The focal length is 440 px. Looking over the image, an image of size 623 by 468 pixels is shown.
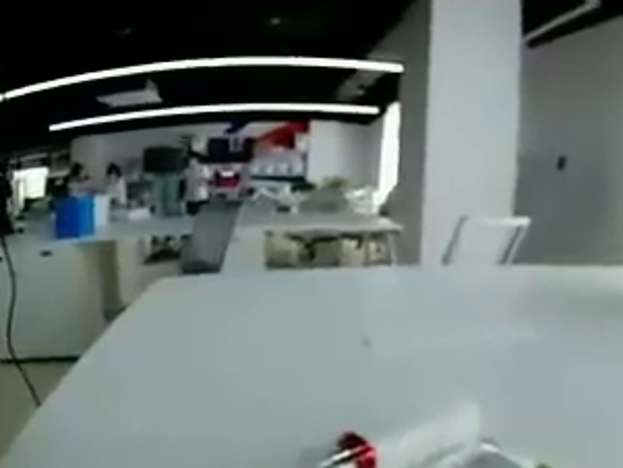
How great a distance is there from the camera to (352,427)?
395 mm

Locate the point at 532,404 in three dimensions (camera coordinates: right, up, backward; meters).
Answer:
(0.239, -0.182, -0.406)

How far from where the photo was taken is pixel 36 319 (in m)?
2.37

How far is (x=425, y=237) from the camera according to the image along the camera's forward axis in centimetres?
284.5

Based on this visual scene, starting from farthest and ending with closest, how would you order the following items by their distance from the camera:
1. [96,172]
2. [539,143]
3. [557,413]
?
1. [96,172]
2. [539,143]
3. [557,413]

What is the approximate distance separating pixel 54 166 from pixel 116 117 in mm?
1164

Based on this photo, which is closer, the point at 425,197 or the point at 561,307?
the point at 561,307

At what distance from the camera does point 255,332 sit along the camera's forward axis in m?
0.69

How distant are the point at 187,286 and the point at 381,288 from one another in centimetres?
46.7

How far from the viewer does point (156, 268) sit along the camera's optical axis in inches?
117.56

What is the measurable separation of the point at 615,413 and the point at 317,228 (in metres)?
2.24

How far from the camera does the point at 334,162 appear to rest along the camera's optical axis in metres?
5.71

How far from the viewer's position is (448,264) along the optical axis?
1304mm

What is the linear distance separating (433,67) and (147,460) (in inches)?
109.99

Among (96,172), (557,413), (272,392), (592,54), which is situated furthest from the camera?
(96,172)

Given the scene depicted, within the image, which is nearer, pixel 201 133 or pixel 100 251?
pixel 100 251

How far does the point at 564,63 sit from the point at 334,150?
327.0 cm

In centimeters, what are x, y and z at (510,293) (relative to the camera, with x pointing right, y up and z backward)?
(44.4, -12.4, -90.7)

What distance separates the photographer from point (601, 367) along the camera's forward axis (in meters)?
0.48

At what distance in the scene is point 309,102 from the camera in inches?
226.54

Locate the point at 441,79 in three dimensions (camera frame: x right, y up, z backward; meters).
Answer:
(0.795, 1.035, -2.661)

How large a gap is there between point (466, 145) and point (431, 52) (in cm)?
67.4

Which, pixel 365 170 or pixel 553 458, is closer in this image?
pixel 553 458
